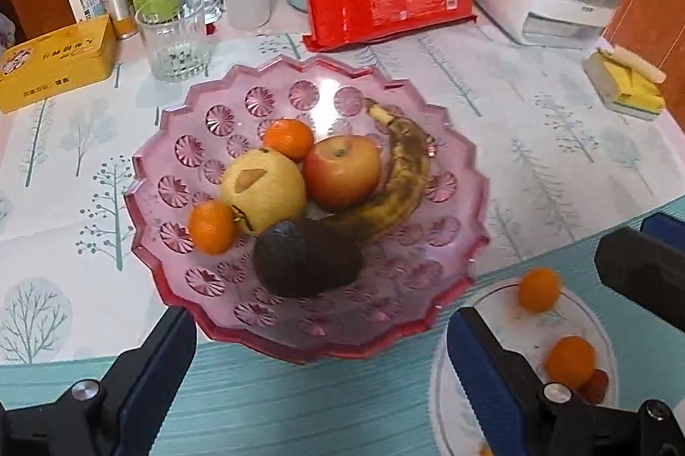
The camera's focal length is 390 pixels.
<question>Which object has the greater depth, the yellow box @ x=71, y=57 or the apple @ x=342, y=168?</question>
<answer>The yellow box is more distant.</answer>
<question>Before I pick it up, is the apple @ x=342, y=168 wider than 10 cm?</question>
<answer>No.</answer>
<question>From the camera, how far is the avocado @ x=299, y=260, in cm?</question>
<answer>25.3 cm from the camera.</answer>
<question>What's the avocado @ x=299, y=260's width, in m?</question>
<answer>0.072 m</answer>
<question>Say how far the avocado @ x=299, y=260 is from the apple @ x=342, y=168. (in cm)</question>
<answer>It's about 8.7 cm.</answer>
